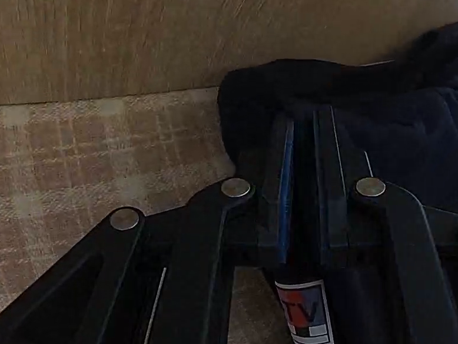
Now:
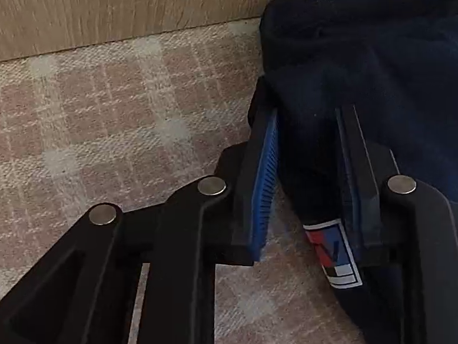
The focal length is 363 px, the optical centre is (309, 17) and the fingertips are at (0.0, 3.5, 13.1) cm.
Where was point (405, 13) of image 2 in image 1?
[364, 88]
